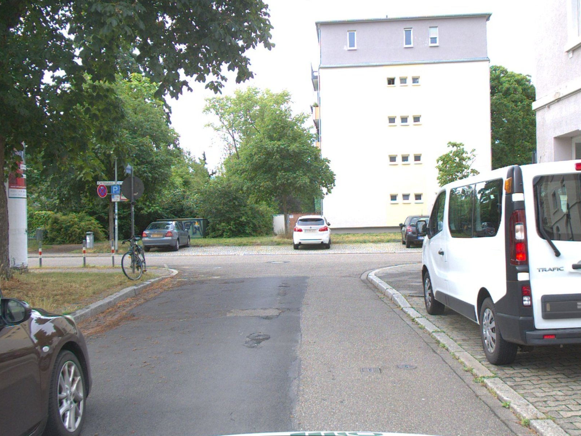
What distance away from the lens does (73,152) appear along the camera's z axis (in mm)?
13327

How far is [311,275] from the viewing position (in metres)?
15.5

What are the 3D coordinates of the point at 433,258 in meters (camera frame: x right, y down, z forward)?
(2.13, 0.58, 8.70)

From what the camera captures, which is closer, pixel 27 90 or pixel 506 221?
pixel 506 221

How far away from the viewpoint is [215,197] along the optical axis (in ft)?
135

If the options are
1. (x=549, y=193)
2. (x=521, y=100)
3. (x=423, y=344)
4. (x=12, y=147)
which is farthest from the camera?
(x=521, y=100)

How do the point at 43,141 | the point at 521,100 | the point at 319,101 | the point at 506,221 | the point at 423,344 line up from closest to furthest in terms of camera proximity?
the point at 506,221 → the point at 423,344 → the point at 43,141 → the point at 319,101 → the point at 521,100

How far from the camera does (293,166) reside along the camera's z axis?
33357 millimetres

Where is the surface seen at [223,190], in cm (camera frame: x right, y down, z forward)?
(-462, -181, 4045)

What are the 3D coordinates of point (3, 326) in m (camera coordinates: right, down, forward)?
(-1.68, 0.60, 3.48)

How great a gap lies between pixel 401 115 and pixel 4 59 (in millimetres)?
35295

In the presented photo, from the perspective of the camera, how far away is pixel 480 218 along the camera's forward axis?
6.50 meters

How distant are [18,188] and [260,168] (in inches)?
714

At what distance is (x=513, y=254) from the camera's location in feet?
17.7

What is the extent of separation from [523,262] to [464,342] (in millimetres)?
2340

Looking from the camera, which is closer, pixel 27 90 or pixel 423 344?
pixel 423 344

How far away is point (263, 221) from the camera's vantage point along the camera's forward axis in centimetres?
4291

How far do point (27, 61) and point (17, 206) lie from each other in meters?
6.18

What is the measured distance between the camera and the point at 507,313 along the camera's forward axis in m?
5.49

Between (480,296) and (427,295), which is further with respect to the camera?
(427,295)

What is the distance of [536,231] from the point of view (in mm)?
5311

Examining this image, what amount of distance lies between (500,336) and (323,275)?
966cm

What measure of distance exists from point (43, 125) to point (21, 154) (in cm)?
165
